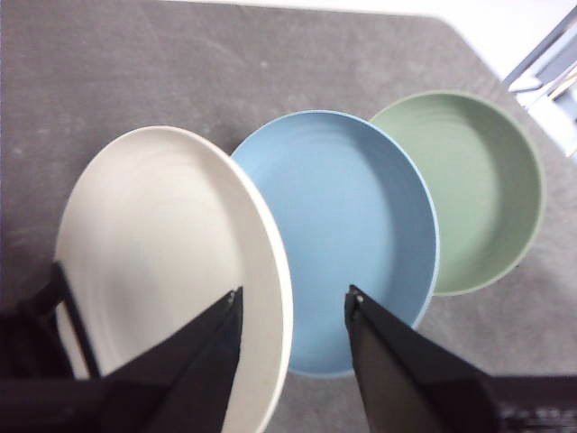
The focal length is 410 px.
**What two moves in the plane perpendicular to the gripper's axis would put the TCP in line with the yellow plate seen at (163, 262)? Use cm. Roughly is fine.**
8 cm to the left, 5 cm down

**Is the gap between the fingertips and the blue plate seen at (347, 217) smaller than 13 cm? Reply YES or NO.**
NO

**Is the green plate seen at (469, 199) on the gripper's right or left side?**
Right

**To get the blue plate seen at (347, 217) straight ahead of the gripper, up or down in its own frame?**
Down

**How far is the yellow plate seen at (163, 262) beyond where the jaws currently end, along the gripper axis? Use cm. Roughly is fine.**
12 cm

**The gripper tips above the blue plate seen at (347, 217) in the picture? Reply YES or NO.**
NO

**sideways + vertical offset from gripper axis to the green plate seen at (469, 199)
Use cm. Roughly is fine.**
17 cm to the right, 5 cm down

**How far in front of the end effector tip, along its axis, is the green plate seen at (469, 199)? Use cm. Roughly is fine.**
27 cm

